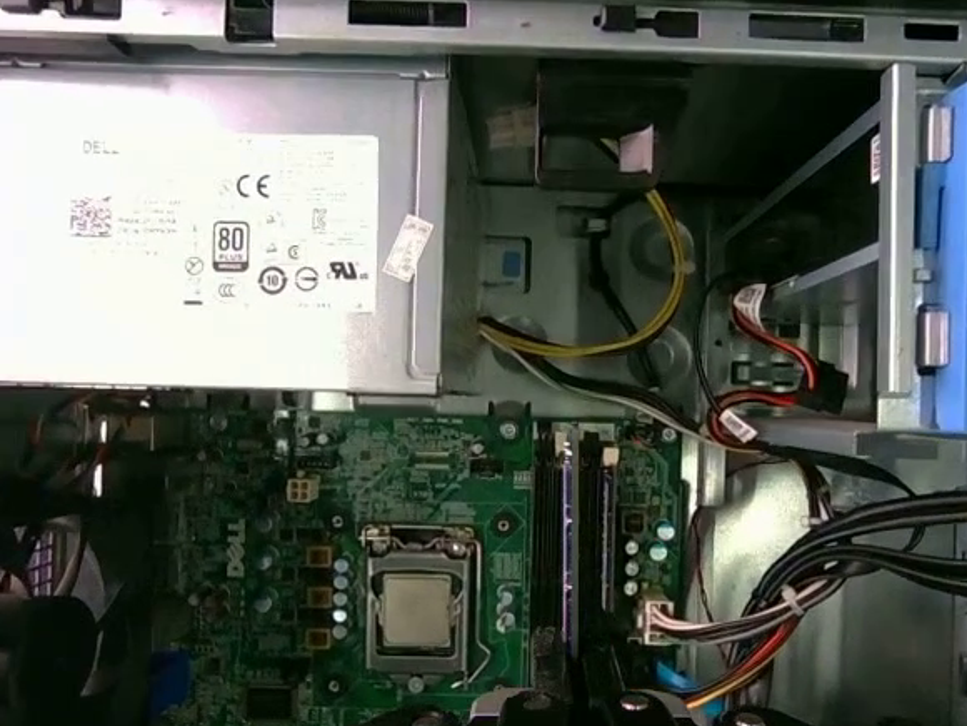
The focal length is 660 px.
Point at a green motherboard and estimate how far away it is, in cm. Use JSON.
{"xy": [345, 556], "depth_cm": 29.7}
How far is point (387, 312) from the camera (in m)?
0.158
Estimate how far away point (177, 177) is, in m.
0.158
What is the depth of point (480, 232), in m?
0.288
